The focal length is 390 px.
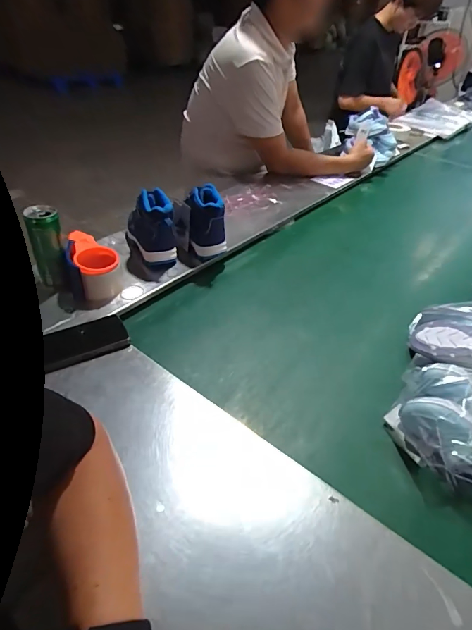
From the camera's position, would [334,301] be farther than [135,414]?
Yes

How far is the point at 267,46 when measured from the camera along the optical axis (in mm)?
1187

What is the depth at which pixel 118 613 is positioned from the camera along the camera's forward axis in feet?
1.103

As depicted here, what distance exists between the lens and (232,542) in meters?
0.434

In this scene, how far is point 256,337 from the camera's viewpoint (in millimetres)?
742

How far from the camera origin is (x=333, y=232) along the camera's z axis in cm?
112.0

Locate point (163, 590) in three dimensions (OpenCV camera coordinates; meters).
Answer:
(-0.071, 0.271, 0.387)

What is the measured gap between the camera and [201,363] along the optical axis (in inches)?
26.46

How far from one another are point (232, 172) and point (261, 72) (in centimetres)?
33.0

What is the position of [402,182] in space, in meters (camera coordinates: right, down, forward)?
(0.651, -0.519, 1.537)

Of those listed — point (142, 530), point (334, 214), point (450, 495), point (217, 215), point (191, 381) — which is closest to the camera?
point (142, 530)

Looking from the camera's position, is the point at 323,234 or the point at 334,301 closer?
the point at 334,301

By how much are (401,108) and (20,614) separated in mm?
2469

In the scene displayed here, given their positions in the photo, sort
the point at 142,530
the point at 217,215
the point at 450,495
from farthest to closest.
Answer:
the point at 217,215 → the point at 450,495 → the point at 142,530

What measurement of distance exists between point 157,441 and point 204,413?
7.7 cm

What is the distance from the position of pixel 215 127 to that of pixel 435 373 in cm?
109.1

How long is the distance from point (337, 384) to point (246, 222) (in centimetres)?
55.1

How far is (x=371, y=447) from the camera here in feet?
1.881

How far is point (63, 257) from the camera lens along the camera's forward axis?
0.733m

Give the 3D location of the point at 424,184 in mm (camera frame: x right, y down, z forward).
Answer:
(756, -524, 1578)

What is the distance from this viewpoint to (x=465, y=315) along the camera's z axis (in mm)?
713

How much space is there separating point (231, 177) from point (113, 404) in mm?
1053
